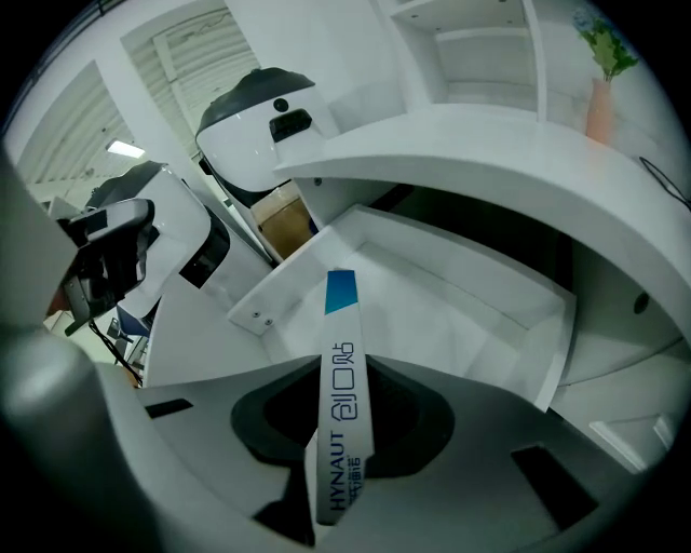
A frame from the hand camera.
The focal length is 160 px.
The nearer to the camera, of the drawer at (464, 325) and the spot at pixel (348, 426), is the spot at pixel (348, 426).
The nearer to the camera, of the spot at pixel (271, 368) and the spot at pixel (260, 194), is the spot at pixel (271, 368).
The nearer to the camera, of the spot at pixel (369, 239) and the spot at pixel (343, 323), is the spot at pixel (343, 323).
